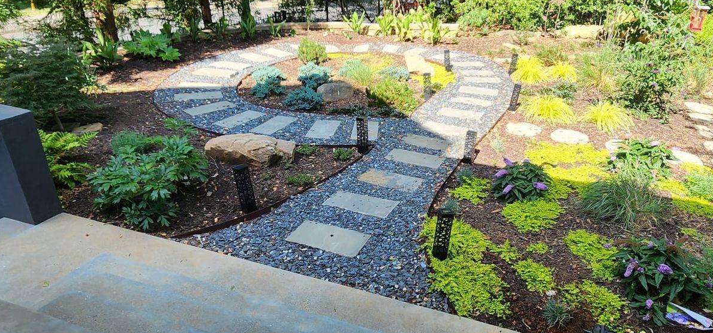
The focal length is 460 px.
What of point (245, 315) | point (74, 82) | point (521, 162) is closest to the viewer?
point (245, 315)

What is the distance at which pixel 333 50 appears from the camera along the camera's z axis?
352 inches

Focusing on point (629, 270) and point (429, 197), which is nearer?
point (629, 270)

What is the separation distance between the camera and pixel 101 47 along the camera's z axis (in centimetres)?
786

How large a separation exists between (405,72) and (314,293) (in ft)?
16.8

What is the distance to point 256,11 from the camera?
11.9 metres

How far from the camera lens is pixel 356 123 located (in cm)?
536

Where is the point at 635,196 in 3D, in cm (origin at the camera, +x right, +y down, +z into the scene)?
(224, 24, 336)

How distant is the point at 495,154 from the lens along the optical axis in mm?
4665

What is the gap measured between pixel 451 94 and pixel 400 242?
11.7ft

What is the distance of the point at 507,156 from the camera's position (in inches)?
181

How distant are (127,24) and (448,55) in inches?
229

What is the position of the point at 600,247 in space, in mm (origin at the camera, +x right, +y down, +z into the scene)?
(1778, 586, 3088)

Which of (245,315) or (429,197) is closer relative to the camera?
(245,315)

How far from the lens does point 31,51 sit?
538 centimetres

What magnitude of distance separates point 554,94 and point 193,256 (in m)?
4.91

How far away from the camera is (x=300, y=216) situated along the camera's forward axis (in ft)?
12.4

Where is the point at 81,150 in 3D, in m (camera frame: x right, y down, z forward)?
(-2.57, -0.16, 4.83)

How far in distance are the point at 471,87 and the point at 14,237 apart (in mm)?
5397

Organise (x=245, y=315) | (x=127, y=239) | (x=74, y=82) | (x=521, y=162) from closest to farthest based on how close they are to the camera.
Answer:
(x=245, y=315) < (x=127, y=239) < (x=521, y=162) < (x=74, y=82)

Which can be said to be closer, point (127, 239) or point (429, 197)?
point (127, 239)

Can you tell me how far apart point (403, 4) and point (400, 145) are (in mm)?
6501

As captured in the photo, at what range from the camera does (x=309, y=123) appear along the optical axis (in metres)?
5.67
